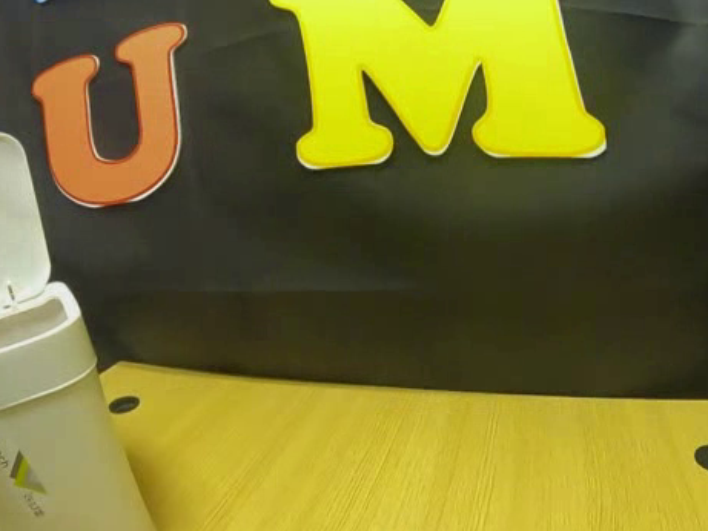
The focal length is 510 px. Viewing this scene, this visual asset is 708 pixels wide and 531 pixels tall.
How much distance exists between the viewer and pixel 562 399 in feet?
2.005

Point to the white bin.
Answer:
(16, 467)

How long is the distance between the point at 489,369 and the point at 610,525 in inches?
11.43

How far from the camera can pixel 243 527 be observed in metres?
0.415

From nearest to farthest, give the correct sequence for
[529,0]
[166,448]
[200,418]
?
[529,0] → [166,448] → [200,418]

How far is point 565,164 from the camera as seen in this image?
510 millimetres

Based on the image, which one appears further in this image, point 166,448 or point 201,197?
point 201,197

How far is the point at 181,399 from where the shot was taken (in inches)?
26.71

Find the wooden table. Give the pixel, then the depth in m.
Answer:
(461, 498), 0.446 m

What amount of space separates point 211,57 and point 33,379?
51.7 centimetres

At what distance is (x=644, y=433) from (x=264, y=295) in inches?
21.66

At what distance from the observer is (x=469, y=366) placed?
0.629 metres

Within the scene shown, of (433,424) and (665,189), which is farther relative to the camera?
(433,424)

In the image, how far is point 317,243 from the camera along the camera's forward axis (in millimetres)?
619

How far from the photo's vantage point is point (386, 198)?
0.577 metres

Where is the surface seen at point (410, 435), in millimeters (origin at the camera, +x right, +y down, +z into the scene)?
(74, 230, 564)

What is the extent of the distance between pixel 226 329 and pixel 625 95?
64.6 cm

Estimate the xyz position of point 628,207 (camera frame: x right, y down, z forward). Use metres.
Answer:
(0.319, -0.088, 0.505)

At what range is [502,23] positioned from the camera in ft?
1.573
